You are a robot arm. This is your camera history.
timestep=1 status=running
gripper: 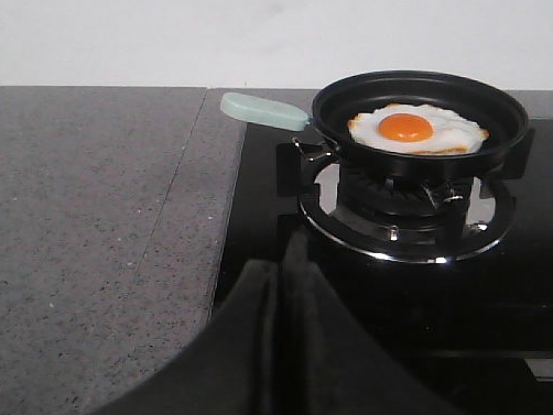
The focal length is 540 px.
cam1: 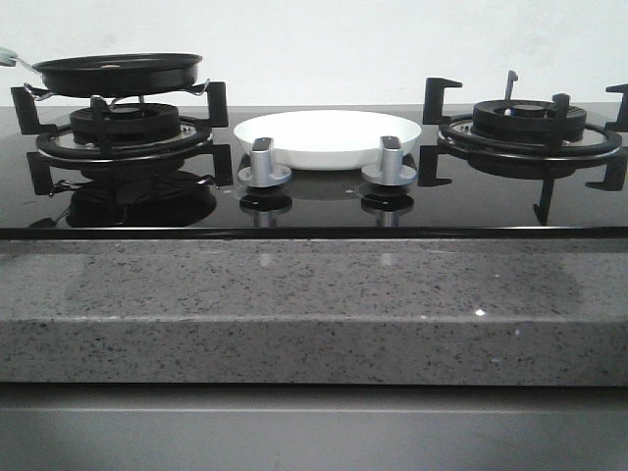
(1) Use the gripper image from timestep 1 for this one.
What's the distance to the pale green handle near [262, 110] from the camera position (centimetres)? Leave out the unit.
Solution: 36.5
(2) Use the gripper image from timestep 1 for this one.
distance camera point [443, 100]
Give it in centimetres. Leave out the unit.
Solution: 48.3
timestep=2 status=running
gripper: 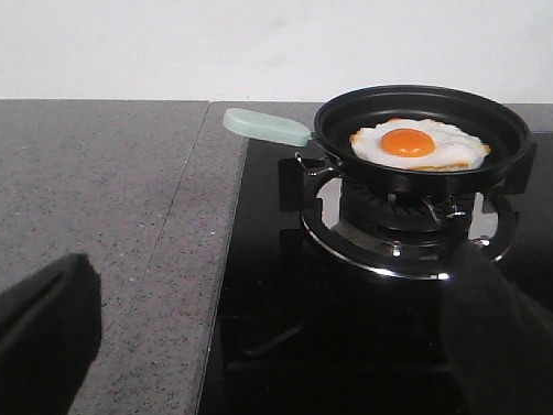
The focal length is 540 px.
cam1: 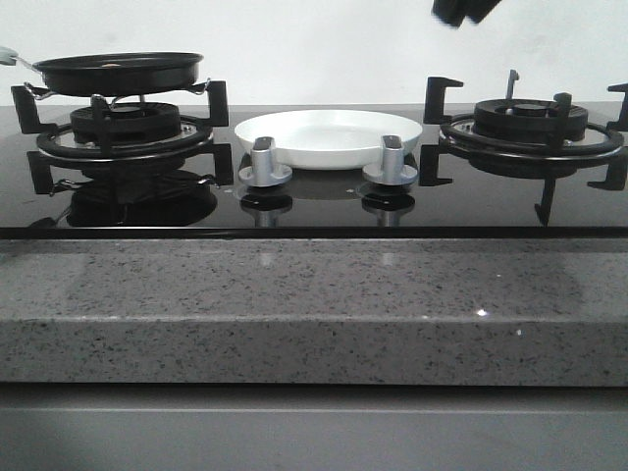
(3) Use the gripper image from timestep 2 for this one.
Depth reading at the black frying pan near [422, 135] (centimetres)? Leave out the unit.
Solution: 42.6
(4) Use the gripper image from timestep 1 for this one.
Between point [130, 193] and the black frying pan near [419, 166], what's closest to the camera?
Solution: black frying pan near [419, 166]
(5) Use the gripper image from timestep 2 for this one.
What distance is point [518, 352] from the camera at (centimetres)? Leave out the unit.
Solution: 8.6
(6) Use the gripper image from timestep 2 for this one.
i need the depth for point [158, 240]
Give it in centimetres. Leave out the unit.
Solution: 44.8
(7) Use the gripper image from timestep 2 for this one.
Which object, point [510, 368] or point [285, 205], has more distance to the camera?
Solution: point [285, 205]
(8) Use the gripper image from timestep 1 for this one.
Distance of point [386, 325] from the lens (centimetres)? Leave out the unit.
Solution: 34.8
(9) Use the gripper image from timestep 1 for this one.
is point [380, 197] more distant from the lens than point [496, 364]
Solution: yes
